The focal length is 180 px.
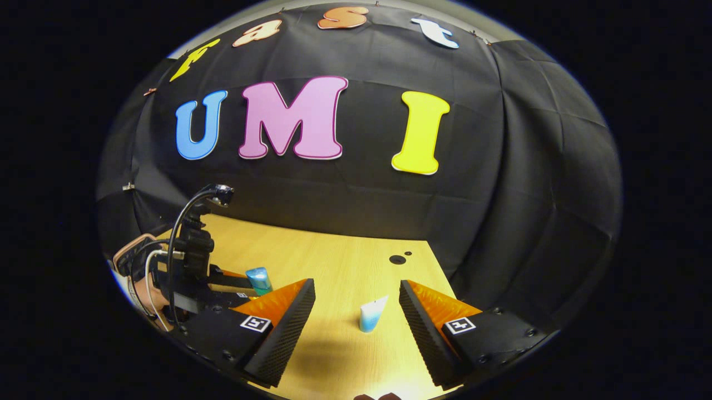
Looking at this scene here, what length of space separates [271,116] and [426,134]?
1.618 feet

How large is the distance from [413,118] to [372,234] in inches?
18.87

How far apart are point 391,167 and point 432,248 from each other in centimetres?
42.9

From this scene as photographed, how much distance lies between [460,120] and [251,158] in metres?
0.73

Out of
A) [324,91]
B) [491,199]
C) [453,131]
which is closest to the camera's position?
[324,91]

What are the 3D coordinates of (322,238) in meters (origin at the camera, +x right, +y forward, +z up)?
(-0.132, 0.640, -0.139)

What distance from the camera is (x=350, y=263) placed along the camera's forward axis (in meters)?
0.52

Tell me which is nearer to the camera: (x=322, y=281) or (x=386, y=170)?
(x=322, y=281)

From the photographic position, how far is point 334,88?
0.42 meters

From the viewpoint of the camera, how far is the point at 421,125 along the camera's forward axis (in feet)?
1.56

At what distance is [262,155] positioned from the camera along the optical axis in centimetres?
50.6

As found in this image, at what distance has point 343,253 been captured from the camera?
569 millimetres

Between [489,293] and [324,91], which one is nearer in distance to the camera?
[324,91]

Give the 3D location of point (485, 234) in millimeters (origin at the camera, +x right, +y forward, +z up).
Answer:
(535, 590, -138)

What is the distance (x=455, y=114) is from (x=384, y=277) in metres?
0.64

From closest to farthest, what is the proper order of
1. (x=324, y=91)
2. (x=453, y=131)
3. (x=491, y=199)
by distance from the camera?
(x=324, y=91) < (x=453, y=131) < (x=491, y=199)

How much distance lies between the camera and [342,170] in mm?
539

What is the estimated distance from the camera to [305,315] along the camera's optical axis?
0.10 m

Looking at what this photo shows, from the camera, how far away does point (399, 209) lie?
0.60 meters

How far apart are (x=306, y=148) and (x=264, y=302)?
1.646ft

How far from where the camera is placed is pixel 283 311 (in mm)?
84

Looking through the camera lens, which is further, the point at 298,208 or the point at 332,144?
the point at 298,208

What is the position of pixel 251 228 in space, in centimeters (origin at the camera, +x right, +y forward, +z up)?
(-43.6, 62.9, -11.0)
